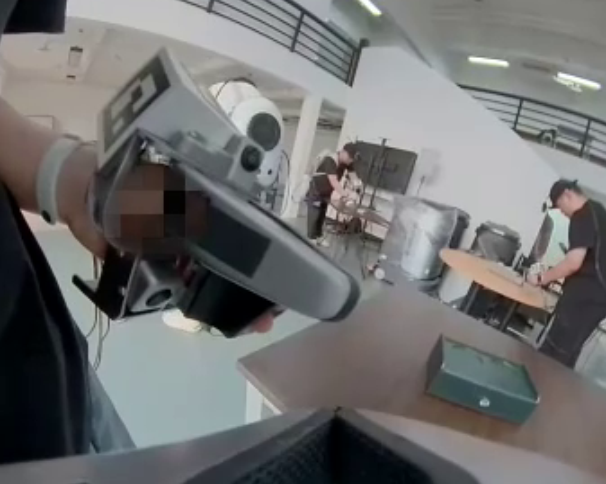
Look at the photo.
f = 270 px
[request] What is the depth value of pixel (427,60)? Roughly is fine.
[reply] I'd say 21 feet.
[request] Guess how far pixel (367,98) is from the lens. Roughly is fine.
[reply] It's roughly 17 feet from the lens.
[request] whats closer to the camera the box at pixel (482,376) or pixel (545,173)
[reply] The box at pixel (482,376) is closest.
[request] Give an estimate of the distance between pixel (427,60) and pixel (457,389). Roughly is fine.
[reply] Somewhere around 28 feet.
